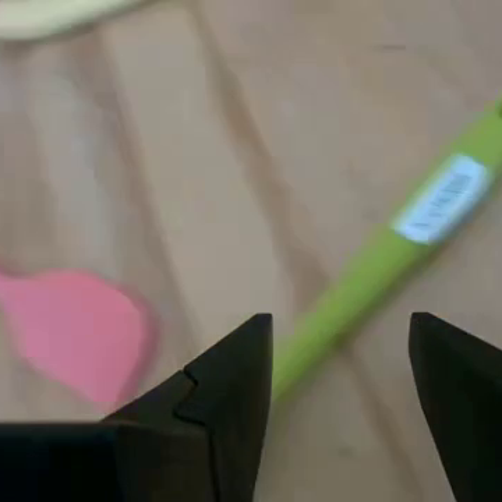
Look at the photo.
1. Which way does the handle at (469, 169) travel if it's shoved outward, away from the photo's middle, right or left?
Right.
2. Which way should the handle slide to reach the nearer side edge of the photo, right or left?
Right.
